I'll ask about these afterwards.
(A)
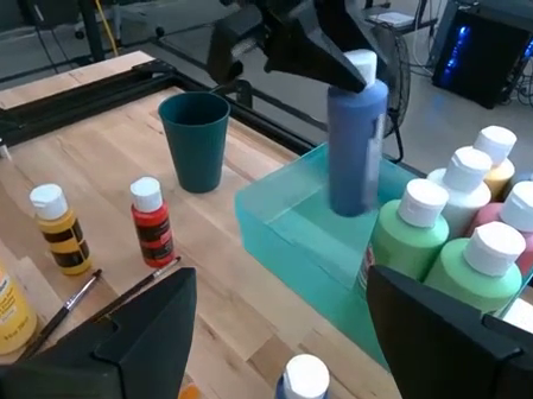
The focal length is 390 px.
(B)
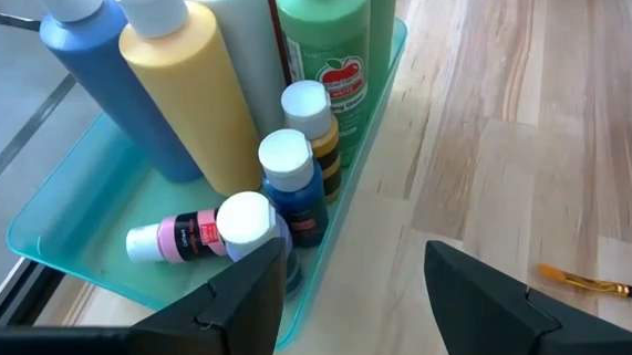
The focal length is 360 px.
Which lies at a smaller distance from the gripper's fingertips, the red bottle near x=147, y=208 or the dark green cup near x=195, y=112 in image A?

the red bottle

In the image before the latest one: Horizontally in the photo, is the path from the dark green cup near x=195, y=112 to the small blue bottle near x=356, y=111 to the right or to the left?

right

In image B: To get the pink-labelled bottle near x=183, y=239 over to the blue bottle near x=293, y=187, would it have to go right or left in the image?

right

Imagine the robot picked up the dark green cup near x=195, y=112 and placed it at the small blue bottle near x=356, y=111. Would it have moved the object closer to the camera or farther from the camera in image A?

closer

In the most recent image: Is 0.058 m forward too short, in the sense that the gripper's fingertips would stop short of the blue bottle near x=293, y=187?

yes

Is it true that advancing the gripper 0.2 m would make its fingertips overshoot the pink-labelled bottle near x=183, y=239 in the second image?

yes

